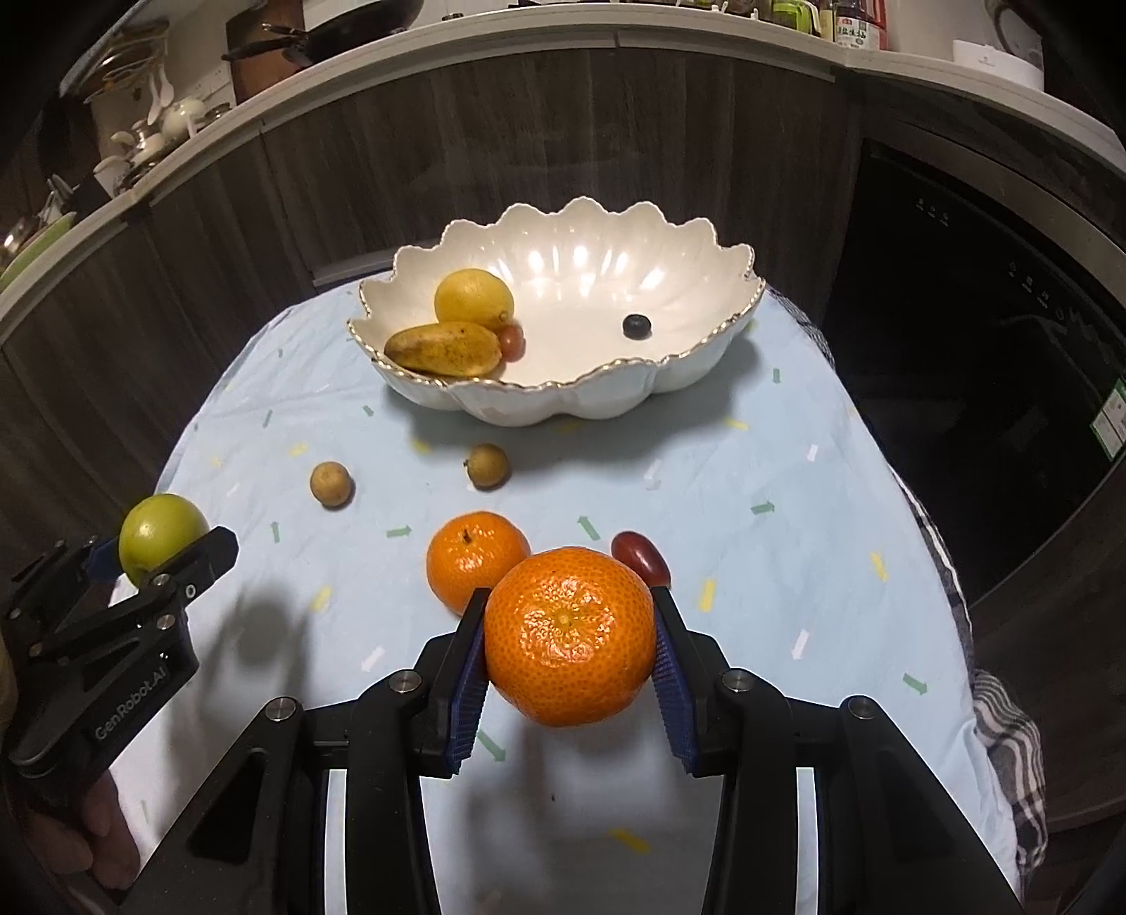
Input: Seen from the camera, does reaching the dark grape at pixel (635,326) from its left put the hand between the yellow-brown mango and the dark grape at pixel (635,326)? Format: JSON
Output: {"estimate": "yes"}
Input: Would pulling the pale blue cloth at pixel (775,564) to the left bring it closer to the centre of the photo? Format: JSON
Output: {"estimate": "yes"}
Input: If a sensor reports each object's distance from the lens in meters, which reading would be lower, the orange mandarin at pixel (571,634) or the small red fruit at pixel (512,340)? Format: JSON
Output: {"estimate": "the orange mandarin"}
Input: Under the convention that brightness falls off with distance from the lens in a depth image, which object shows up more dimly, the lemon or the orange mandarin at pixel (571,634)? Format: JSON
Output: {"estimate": "the lemon"}
